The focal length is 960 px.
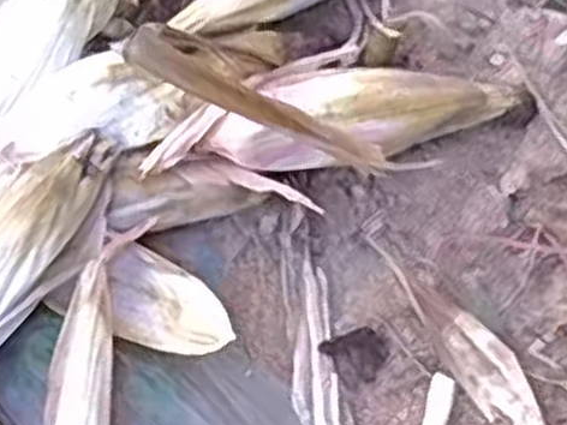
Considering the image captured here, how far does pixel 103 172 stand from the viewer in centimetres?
67.4

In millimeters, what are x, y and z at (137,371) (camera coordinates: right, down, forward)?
(-107, 117, 695)

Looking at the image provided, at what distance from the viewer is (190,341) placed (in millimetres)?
660

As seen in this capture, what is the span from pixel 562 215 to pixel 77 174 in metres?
0.36

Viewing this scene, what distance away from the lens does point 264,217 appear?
737 mm

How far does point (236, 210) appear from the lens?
736mm

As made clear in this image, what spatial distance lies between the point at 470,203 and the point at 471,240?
2.9 cm

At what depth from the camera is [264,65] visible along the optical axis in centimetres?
69.8

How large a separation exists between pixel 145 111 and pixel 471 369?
0.30m

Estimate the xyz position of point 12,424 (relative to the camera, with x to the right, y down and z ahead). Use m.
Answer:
(-0.197, 0.154, 0.684)

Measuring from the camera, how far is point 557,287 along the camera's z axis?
735 mm

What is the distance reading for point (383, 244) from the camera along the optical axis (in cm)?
74.5

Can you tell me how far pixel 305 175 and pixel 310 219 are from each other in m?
0.03

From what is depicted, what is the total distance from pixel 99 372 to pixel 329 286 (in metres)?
0.19

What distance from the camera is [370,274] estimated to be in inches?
28.94

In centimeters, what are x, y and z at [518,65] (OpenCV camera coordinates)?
(17.9, -11.2, 75.3)

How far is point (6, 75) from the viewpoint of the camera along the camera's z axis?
0.72 m

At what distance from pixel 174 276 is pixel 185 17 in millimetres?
194
